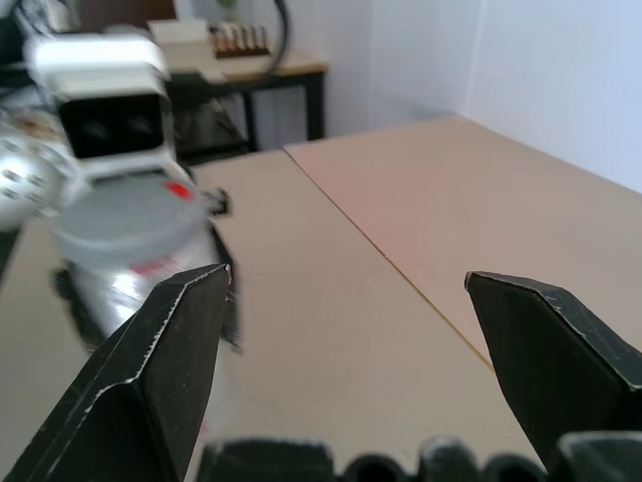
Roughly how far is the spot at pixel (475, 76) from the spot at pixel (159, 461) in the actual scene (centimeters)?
about 96.5 cm
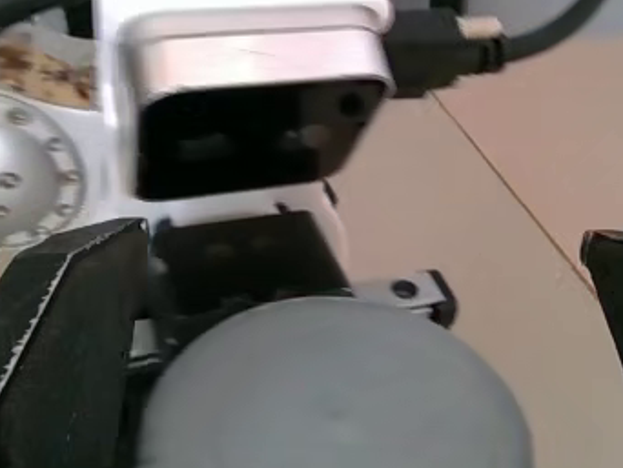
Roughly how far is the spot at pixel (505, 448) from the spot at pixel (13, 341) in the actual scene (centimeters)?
about 6.2 cm
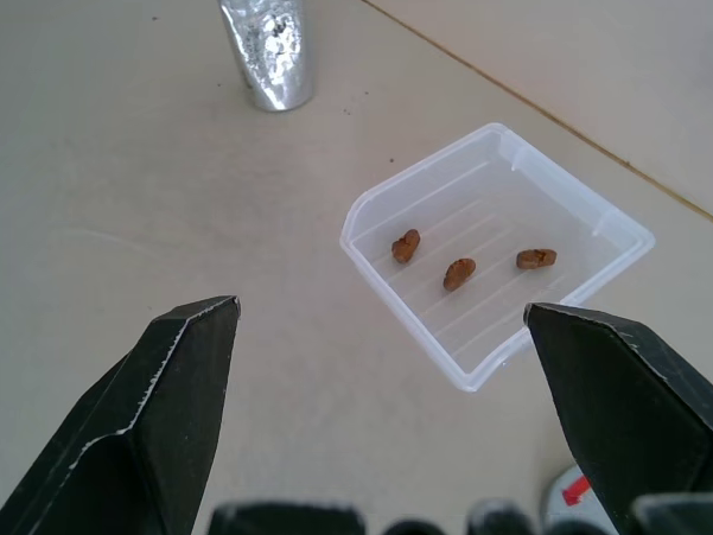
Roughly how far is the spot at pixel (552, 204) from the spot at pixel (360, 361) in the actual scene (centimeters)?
about 15.5 cm
